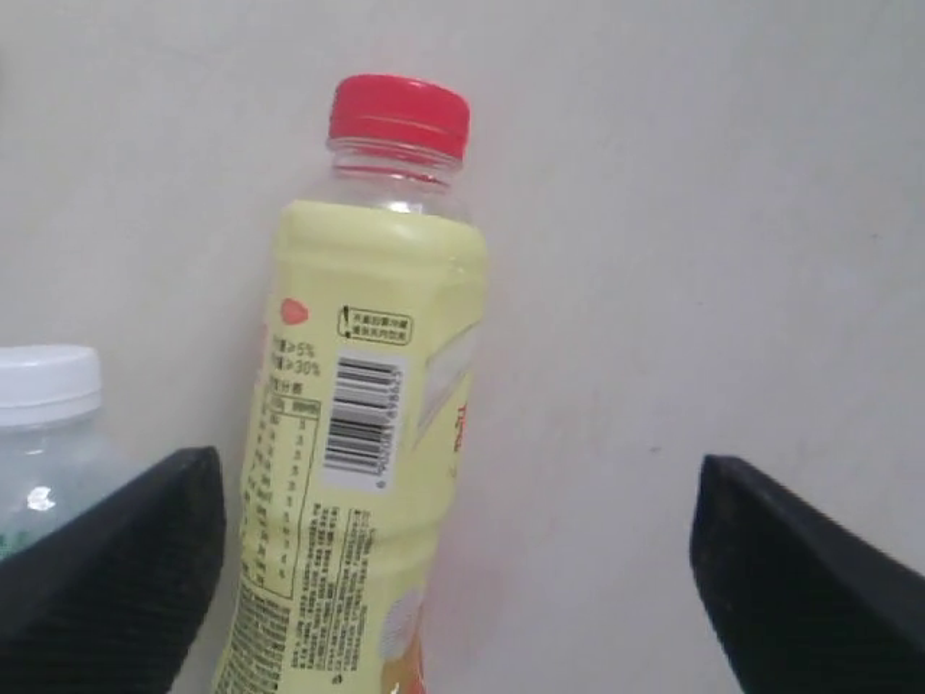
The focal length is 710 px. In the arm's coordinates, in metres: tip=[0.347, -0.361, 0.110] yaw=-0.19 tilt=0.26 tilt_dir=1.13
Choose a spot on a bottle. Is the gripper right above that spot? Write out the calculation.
Bottle: at (373, 311)
Where the gripper would land: (447, 401)
Error right in the picture ~ -0.019 m
Error up in the picture ~ 0.026 m
Picture right, in the arm's axes = (cos(yaw), sin(yaw)) = (cos(-0.19), sin(-0.19)) = (0.982, -0.189)
Picture up, in the arm's axes = (-sin(yaw), cos(yaw)) = (0.189, 0.982)
Move = error right * picture right + error up * picture up = -0.019 * (0.982, -0.189) + 0.026 * (0.189, 0.982) = (-0.014, 0.029) m
Goal = tip + move = (0.347, -0.361) + (-0.014, 0.029) = (0.333, -0.332) m
Length of the move = sqrt((-0.014)**2 + 0.029**2) = 0.032 m
Lined up (within 0.02 m)? 0.032 >= 0.02, so no
